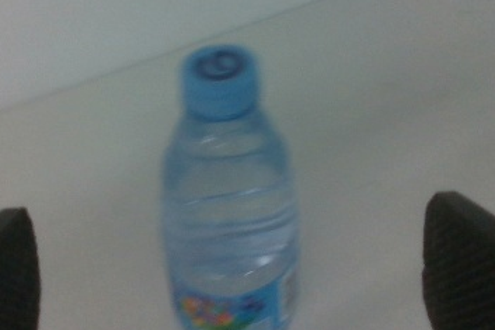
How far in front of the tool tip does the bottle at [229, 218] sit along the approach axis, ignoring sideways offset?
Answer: around 5.3 in
